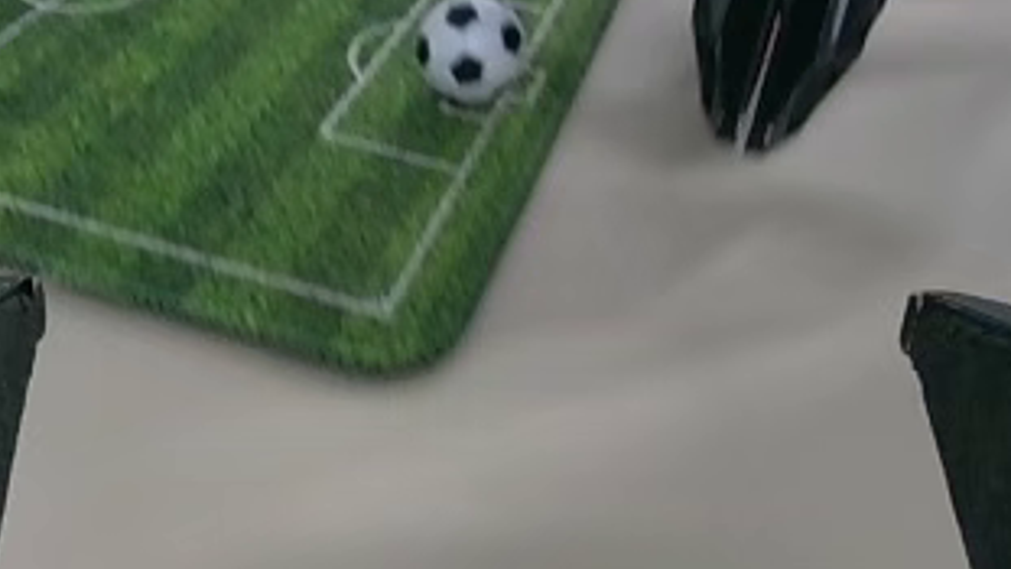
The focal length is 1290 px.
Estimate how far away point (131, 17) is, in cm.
28.3
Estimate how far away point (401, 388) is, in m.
0.199
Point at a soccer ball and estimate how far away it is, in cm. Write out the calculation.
Pixel: (472, 40)
Edge pixels: (422, 24), (521, 73)
Size in pixels = √((521 − 422)² + (73 − 24)²) = 110 px
Actual size ≈ 2.3 cm
Depth = focal length × actual size / size in pixels = 1290 × 2.3 / 110 = 27.0 cm
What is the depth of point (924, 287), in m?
0.233
